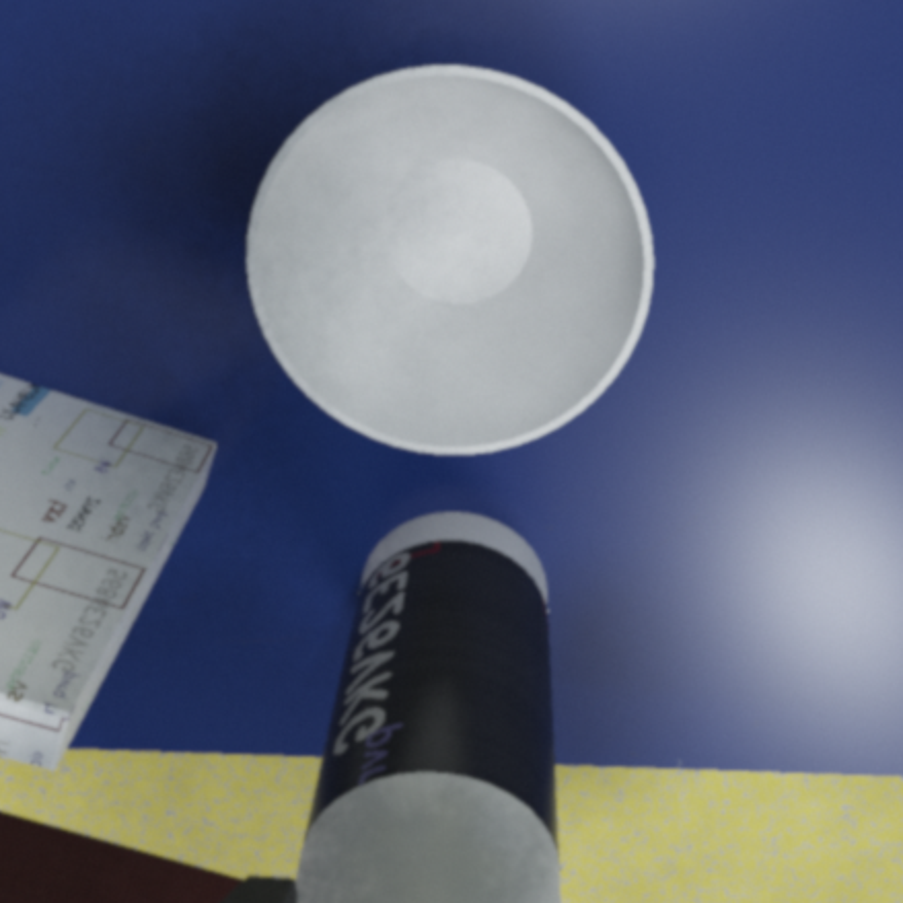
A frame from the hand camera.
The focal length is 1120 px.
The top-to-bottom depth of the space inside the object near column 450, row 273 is 3.3 cm.
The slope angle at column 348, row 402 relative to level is 65 deg.
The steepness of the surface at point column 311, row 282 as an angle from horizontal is 53 deg.
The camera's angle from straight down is 27 deg.
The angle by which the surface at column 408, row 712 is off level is 90 deg.
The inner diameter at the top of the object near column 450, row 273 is 8.8 cm.
